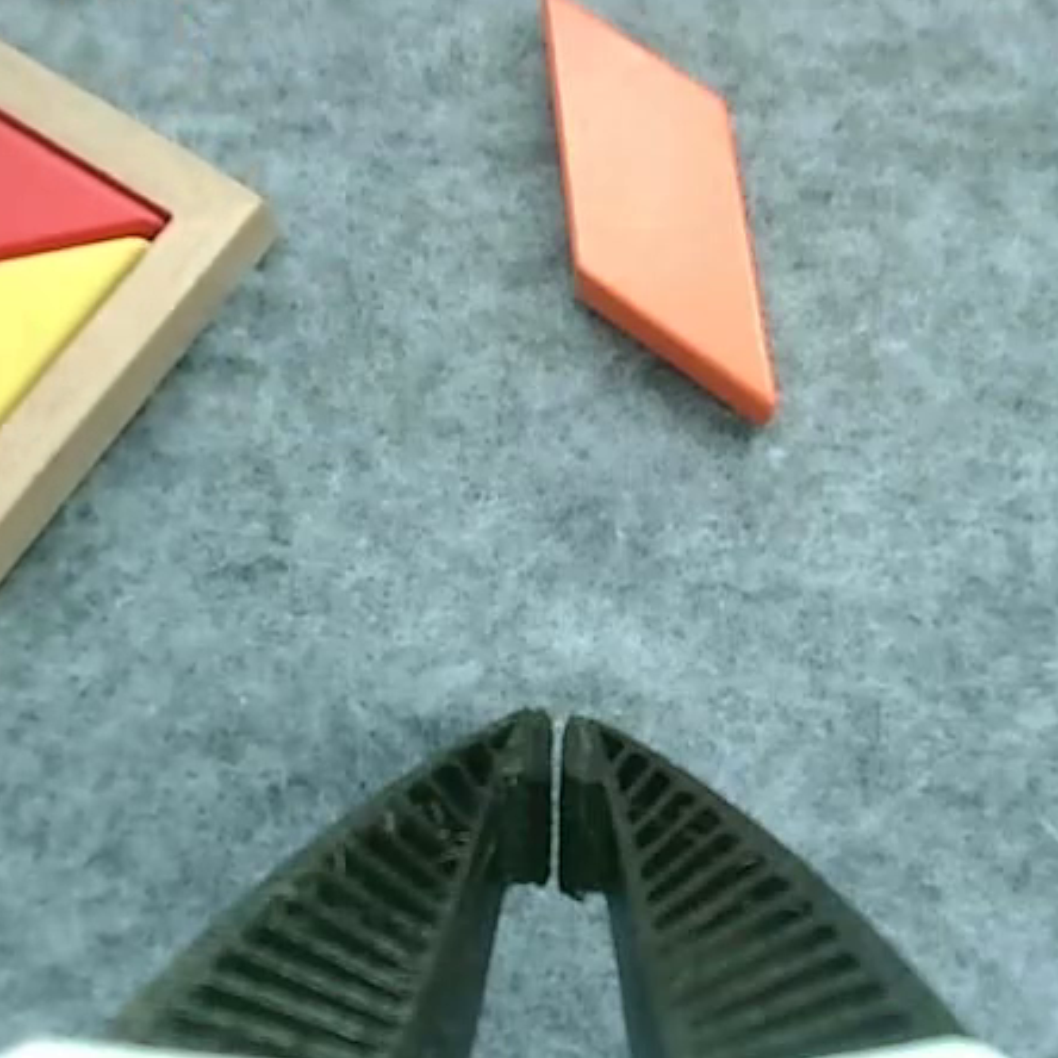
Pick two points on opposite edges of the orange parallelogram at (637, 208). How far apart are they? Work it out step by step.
True size ≈ 2.6 cm
Endpoints: (566, 222), (742, 190)
Size in the image = √((742 − 566)² + (222 − 190)²) = 179 px
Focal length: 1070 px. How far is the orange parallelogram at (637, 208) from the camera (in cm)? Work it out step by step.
Depth = focal length × true size ÷ size in the image = 1070 × 2.6 ÷ 179 = 15.5 cm
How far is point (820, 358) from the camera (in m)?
0.158
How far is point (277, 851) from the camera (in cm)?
14.1
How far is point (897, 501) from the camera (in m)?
0.151
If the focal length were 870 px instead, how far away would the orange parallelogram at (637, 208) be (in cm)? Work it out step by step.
Depth = focal length × true size ÷ size in the image = 870 × 2.6 ÷ 179 = 12.6 cm
